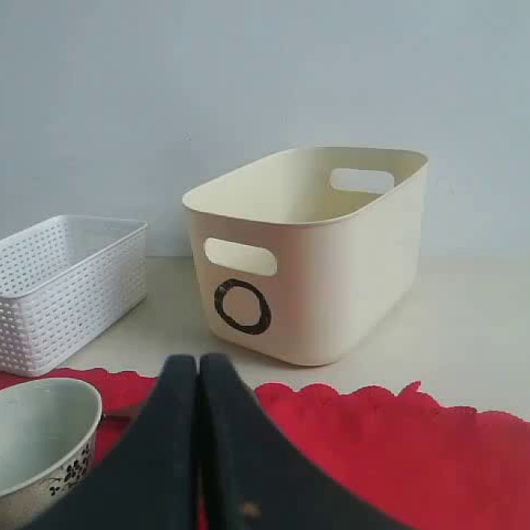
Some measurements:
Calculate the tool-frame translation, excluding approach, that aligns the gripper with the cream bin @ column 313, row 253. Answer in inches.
Right 3.8 inches, then down 3.2 inches
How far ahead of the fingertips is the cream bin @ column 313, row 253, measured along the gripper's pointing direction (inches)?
11.4 inches
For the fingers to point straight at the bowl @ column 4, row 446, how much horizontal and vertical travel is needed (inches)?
Left 5.4 inches, then down 8.4 inches
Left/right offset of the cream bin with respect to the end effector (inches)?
Right 3.8 inches
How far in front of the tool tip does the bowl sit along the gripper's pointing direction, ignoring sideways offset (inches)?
9.2 inches
